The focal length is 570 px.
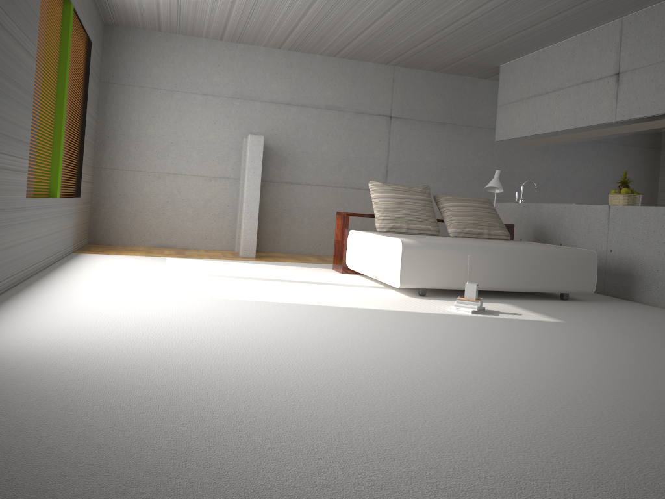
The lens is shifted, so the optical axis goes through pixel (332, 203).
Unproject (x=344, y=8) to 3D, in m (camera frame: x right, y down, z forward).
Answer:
(0.14, -2.33, 6.84)

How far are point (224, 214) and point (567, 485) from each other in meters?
7.39

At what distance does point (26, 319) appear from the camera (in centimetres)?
327

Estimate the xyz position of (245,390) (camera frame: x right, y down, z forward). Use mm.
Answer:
(-354, 757, 2330)

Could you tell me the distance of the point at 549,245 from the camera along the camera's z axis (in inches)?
249

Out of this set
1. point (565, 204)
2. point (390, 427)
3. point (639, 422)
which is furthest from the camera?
point (565, 204)

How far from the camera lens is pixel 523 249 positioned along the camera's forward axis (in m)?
5.54

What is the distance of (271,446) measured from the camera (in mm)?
1813

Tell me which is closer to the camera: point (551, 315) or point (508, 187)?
point (551, 315)

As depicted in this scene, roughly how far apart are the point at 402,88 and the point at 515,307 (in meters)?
5.23

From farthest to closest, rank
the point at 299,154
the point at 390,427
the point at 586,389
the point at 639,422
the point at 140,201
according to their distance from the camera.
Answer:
the point at 299,154
the point at 140,201
the point at 586,389
the point at 639,422
the point at 390,427

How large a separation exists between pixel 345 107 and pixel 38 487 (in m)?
8.09

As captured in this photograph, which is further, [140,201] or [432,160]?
[432,160]

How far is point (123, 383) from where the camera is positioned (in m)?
2.31

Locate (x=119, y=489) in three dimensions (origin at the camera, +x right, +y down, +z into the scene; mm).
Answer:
(-548, 737, 1480)

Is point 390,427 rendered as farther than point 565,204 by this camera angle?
No

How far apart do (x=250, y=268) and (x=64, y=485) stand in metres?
5.08

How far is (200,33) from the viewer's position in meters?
8.33

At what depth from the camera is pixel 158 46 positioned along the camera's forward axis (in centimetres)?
838

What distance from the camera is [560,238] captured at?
23.8 feet

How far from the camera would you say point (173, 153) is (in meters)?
8.46

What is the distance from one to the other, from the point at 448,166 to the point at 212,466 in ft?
27.8

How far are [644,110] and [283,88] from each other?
5009mm
